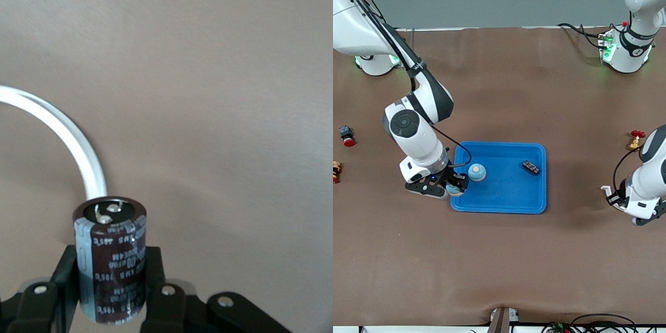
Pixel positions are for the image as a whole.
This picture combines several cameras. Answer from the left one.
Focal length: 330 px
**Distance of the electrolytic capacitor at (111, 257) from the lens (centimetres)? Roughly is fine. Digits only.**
13

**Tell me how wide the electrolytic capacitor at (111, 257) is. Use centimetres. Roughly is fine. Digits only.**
3

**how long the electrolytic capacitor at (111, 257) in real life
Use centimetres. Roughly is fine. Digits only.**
5

